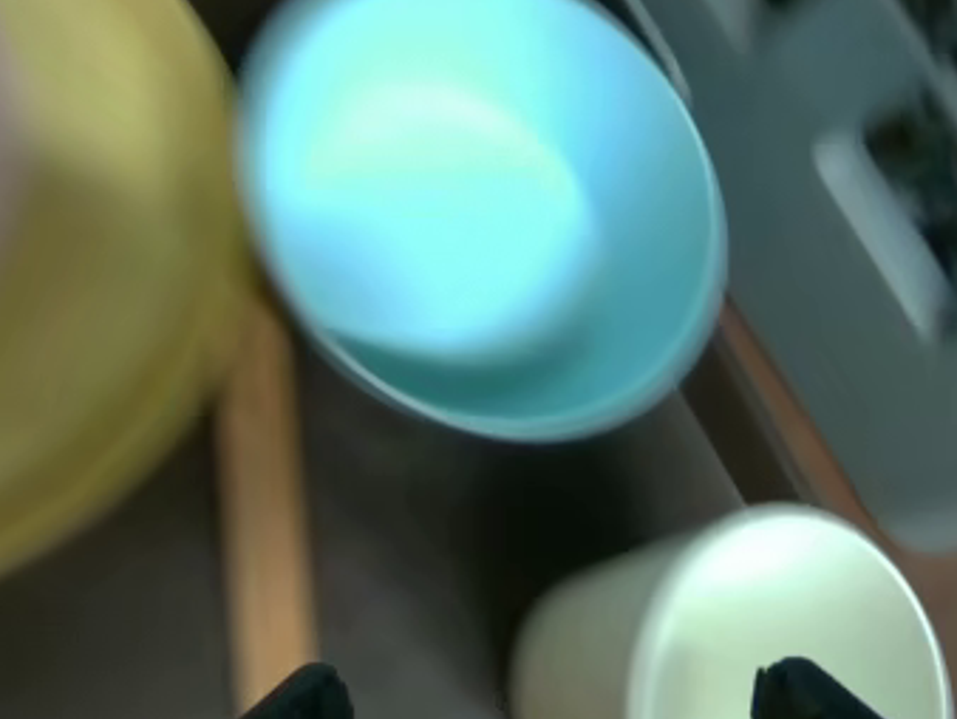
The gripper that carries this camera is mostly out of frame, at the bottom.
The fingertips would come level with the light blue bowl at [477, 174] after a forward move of 7.6 in.
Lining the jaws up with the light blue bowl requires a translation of 0.7 in left and 0.4 in up.
